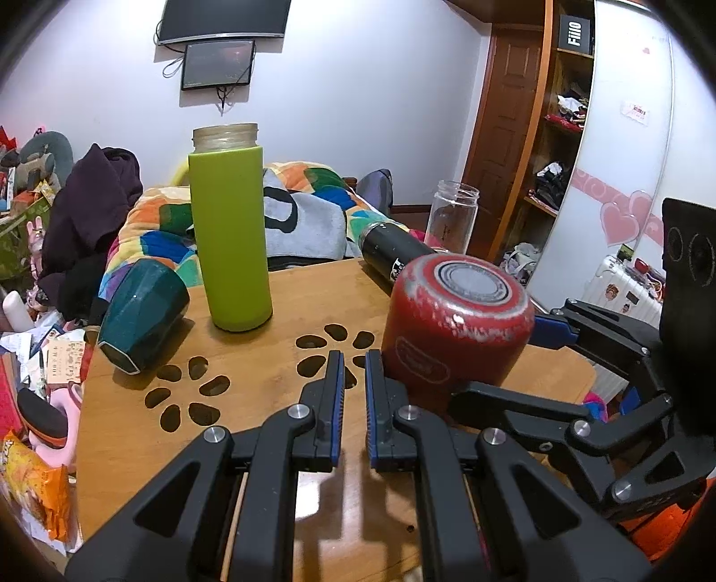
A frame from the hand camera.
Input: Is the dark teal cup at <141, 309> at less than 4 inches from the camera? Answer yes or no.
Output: No
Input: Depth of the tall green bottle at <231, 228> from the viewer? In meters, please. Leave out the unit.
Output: 0.194
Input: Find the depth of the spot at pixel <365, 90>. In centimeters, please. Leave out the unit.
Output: 152.6
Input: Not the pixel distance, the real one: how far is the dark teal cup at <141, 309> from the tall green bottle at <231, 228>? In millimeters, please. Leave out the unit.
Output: 103
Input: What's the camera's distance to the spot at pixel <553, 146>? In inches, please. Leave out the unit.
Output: 46.7
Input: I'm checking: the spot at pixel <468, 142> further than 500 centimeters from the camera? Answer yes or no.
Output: No
